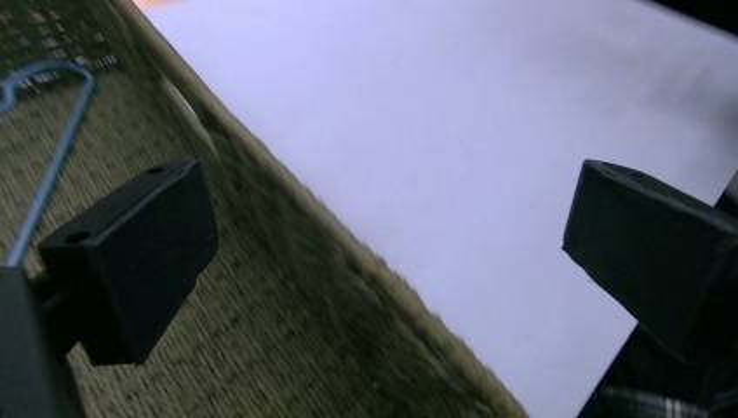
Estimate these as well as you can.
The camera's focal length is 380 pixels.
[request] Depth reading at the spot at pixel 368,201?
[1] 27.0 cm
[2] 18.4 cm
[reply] [1]
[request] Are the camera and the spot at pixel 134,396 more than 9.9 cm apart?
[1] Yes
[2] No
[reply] [1]
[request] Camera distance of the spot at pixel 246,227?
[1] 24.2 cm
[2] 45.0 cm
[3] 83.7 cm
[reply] [1]
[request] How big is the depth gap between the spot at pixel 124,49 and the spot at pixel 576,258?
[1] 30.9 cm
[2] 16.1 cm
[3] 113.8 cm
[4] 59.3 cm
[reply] [2]
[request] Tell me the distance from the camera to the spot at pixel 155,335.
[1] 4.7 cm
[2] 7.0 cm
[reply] [2]
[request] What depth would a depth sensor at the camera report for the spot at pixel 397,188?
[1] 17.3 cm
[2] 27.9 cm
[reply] [2]
